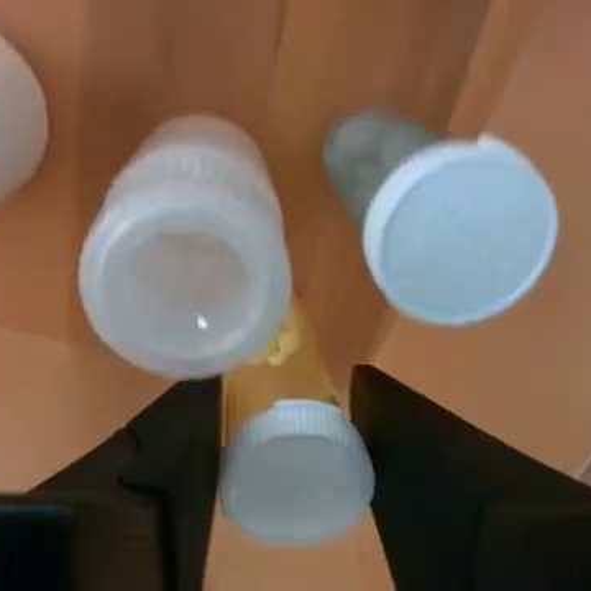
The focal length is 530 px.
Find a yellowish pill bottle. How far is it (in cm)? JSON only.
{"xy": [288, 452], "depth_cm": 8.4}
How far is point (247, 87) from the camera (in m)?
0.130
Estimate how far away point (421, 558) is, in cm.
7.3
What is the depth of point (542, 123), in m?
0.136
